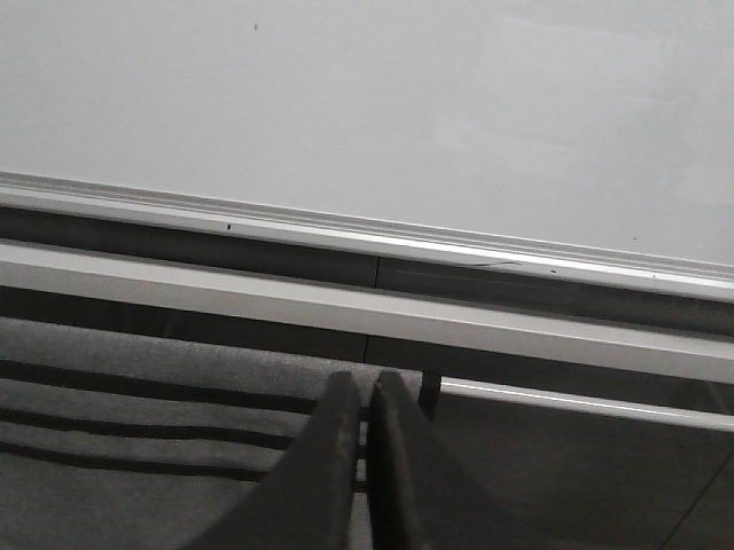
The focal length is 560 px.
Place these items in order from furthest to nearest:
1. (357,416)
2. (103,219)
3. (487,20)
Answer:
(103,219)
(487,20)
(357,416)

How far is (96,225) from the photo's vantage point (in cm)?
30.2

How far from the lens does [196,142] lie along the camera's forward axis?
269mm

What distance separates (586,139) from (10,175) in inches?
10.97

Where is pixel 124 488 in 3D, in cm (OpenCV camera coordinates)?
(-18.0, 17.5, 42.2)

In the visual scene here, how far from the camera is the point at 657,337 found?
0.31m

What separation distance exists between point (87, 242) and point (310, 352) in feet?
0.46

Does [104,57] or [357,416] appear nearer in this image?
[357,416]

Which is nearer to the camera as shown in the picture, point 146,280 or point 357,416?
point 357,416

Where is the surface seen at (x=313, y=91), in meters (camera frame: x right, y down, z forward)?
(-0.024, -0.071, 0.251)

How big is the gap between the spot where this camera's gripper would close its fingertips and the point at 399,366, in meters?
0.24

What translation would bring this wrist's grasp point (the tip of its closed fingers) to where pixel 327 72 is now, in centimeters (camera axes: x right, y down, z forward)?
(-1.7, -11.1, 12.9)

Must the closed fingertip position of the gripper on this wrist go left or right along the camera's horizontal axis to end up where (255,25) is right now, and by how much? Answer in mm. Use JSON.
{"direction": "left", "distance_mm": 47}

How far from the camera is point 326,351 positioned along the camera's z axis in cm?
34.6

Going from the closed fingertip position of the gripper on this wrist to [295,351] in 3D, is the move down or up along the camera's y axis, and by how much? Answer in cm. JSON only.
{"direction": "down", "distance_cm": 2.8}

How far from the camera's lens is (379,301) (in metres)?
0.31

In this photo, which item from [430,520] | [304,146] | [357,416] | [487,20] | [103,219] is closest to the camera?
[430,520]

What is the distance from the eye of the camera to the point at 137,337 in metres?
0.35

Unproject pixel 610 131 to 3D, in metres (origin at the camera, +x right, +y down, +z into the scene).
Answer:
(0.106, -0.053, 0.250)

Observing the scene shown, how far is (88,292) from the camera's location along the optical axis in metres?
0.32

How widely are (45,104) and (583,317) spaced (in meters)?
0.29

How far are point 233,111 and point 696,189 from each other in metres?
0.21

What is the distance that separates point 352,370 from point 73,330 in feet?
0.56

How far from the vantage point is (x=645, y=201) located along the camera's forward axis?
0.877 feet

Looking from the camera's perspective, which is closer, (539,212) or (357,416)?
(357,416)

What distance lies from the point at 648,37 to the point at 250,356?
0.871ft

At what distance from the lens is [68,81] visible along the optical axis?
257mm
